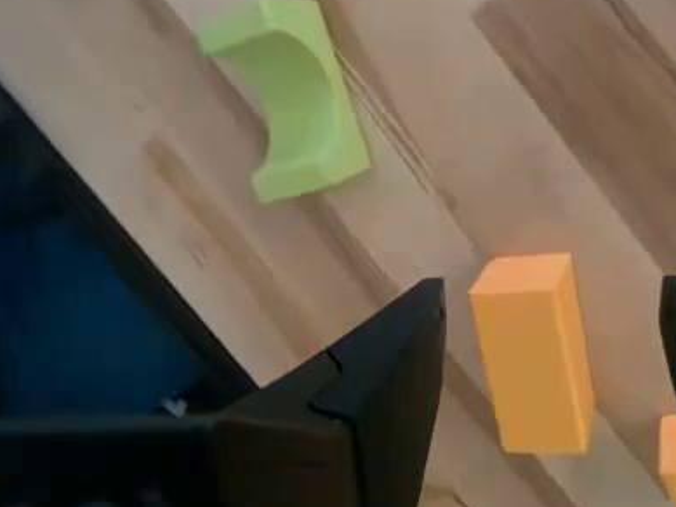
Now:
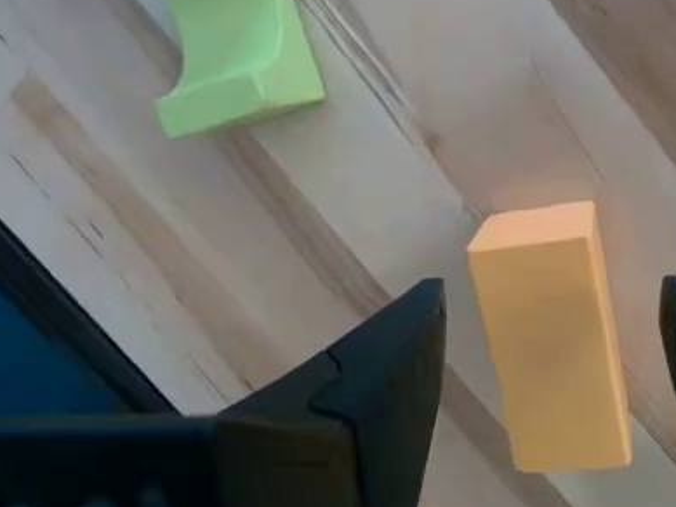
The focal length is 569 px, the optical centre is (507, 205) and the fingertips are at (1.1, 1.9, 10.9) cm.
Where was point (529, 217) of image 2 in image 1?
[520, 263]
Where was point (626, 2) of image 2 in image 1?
[593, 106]
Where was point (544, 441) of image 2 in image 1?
[521, 431]
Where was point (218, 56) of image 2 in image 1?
[294, 141]
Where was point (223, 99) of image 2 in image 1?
[298, 178]
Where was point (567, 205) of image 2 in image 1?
[550, 255]
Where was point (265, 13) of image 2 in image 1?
[327, 112]
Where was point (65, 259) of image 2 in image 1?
[179, 272]
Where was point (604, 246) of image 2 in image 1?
[577, 286]
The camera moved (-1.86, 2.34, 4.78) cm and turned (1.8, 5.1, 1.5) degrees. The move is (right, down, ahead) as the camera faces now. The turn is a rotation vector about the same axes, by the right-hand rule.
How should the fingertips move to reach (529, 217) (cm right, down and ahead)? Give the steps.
Match in image 1: (520, 263)
Lens distortion: small
With the camera's turn undone = (520, 263) rotated by (-1.8, -5.1, -1.5) degrees = (471, 282)
Parallax in y = 282 - 217 = 65 px
Pixels from centre = 282 - 205 = 77 px
Depth = (focal length * move down - pixels from centre * move ahead) / parallax = (569 * 2.34 - 77 * 4.78) / 65 = (1331.46 - 368.06) / 65 = 963.4 / 65 = 14.8 cm
Right of the camera = (x - centre x) * depth / focal length = (529 - 507) * 14.8 / 569 = 0.6 cm
Down from the camera = (y - centre y) * depth / focal length = (217 - 205) * 14.8 / 569 = 0.3 cm
Offset = (right, down, depth) - fingertips = (0.6, 0.3, 14.8) - (1.1, 1.9, 10.9) = (-0.5, -1.6, 3.9) cm
Would closing now pinch that exact spot? no
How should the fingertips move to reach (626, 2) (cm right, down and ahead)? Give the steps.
Match in image 1: (593, 106)
Lens distortion: small
With the camera's turn undone = (593, 106) rotated by (-1.8, -5.1, -1.5) degrees = (539, 124)
Parallax in y = 124 - 2 = 122 px
Pixels from centre = 124 - 205 = -81 px
Depth = (focal length * move down - pixels from centre * move ahead) / parallax = (569 * 2.34 - (-81) * 4.78) / 122 = (1331.46 - (-387.18)) / 122 = 1718.64 / 122 = 14.1 cm
Right of the camera = (x - centre x) * depth / focal length = (626 - 507) * 14.1 / 569 = 2.9 cm
Down from the camera = (y - centre y) * depth / focal length = (2 - 205) * 14.1 / 569 = -5.0 cm
Offset = (right, down, depth) - fingertips = (2.9, -5.0, 14.1) - (1.1, 1.9, 10.9) = (1.8, -6.9, 3.2) cm
Would closing now pinch that exact spot? no
